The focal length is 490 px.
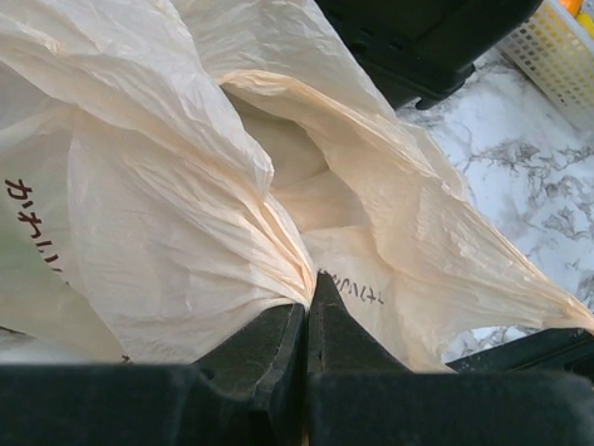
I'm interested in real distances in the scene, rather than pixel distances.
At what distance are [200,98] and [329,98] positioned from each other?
0.171 metres

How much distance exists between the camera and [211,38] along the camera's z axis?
252 mm

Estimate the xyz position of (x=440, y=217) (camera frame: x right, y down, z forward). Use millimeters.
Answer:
(83, -3, 281)

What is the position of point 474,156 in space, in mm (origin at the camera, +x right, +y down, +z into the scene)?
(195, -73, 528)

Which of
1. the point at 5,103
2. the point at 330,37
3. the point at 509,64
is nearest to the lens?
the point at 5,103

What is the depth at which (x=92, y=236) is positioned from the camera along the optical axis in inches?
5.62

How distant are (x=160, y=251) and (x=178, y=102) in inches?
1.58

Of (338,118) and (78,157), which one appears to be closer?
(78,157)

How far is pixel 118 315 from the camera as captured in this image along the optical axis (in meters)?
0.145

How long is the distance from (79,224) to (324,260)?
174 millimetres

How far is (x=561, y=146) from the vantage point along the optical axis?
62.1cm

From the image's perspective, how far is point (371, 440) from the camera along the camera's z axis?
1.15 inches

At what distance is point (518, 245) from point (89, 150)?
0.491m

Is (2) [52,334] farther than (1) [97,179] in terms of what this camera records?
Yes

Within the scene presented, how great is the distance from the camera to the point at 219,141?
0.124 m

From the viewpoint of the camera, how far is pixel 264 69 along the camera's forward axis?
0.278 m

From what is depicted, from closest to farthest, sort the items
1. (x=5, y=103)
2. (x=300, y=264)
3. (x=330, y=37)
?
(x=300, y=264) → (x=5, y=103) → (x=330, y=37)

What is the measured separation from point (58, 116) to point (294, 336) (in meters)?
0.112

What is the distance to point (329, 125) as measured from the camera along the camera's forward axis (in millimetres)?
304

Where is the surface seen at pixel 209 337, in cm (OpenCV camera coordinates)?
(-2.3, 3.0, 13.1)

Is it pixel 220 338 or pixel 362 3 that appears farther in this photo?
pixel 362 3

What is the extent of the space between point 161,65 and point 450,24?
0.231 meters

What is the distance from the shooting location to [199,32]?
0.245 metres
